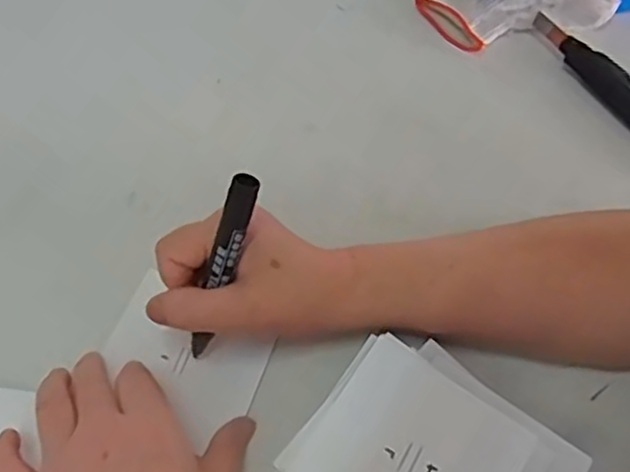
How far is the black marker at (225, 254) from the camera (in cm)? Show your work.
Opposite edges: (254, 176), (192, 356)
Actual size parallel to the image plane ~ 9.7 cm
Size in the image = sqrt((254 - 192)**2 + (356 - 176)**2) = 190 px
Focal length ~ 690 px
Depth = focal length * actual size / size in the image = 690 * 9.7 / 190 = 35.2 cm
